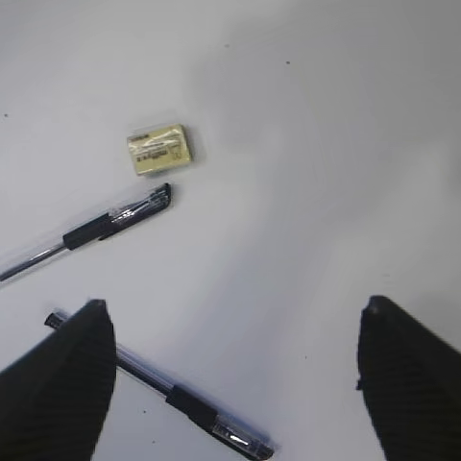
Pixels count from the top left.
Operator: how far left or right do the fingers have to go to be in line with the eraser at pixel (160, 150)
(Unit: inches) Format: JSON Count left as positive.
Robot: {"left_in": 1.5}
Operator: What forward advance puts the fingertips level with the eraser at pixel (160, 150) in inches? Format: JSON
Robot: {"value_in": 6.1}
